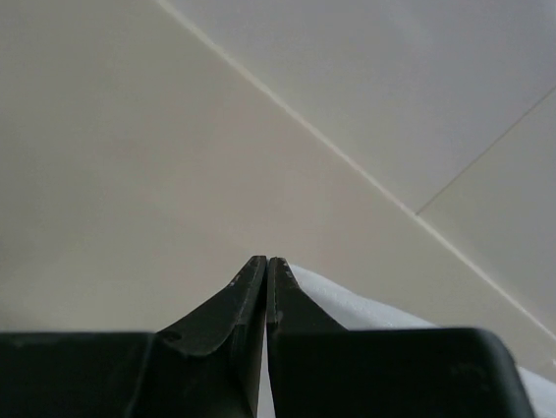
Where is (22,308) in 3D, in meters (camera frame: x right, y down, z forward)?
(-0.381, 0.148, 0.560)

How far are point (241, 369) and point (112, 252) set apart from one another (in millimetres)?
514

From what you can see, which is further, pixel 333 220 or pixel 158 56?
pixel 333 220

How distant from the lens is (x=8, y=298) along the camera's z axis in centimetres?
54.8

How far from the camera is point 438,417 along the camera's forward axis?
0.093ft

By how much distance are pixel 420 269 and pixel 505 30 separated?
1.169 ft

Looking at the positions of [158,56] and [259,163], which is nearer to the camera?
[158,56]

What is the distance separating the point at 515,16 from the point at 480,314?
0.496m

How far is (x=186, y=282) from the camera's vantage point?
1.877 ft

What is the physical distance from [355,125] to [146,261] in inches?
13.61

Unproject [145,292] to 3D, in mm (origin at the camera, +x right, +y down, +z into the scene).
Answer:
(-199, 126, 572)

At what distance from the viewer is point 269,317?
0.086m

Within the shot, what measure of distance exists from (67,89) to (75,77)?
0.057ft

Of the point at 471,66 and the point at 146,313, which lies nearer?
the point at 471,66

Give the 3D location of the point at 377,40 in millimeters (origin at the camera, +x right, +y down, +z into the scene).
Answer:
(121, -204, 471)

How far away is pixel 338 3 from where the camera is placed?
0.447m

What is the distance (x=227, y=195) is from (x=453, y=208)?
1.146 ft

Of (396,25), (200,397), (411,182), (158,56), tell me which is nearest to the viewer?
(200,397)

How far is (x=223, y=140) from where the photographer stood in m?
0.478

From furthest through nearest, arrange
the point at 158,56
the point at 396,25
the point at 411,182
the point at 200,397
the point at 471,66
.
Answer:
the point at 411,182 → the point at 471,66 → the point at 396,25 → the point at 158,56 → the point at 200,397

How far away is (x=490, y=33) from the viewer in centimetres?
48.3

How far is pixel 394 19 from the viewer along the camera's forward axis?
1.517 feet

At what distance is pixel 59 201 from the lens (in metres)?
0.487
